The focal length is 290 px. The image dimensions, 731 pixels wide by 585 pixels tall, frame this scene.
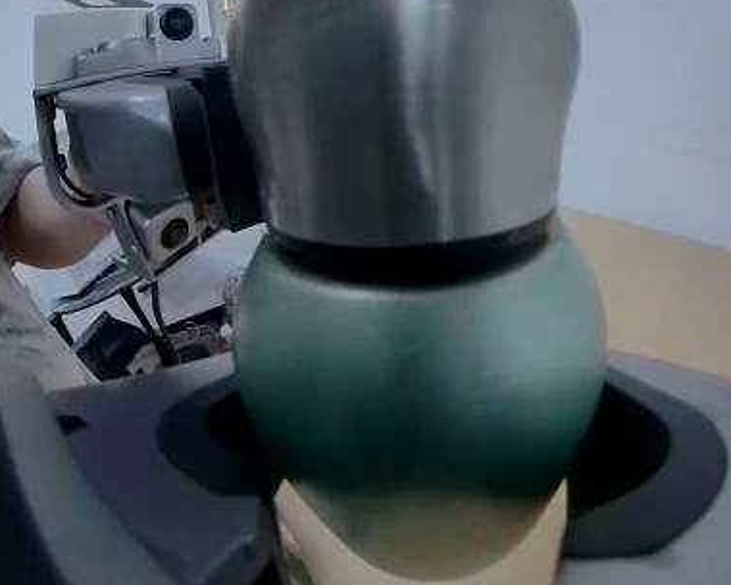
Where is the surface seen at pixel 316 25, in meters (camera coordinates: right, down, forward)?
(-0.016, -0.065, 0.054)

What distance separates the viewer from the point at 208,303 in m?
2.106

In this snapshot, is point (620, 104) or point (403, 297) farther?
point (620, 104)

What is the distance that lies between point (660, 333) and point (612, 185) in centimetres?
51.9

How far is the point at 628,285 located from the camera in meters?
0.443

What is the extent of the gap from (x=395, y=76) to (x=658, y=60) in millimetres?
858

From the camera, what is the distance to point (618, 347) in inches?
14.36

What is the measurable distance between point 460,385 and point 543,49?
91mm

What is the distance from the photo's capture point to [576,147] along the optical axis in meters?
0.652

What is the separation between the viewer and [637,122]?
450mm

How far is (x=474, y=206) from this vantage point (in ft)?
0.219

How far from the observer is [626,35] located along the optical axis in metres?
0.343

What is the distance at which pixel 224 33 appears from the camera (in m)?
1.222

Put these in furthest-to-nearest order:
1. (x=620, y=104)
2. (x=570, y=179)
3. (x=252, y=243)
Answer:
(x=252, y=243), (x=570, y=179), (x=620, y=104)

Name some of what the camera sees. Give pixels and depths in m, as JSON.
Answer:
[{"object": "steel lid", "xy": [403, 68], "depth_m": 0.054}]

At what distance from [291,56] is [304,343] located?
75 millimetres

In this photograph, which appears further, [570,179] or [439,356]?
[570,179]

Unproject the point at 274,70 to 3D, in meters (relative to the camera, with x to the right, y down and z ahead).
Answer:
(-0.028, -0.058, 0.064)
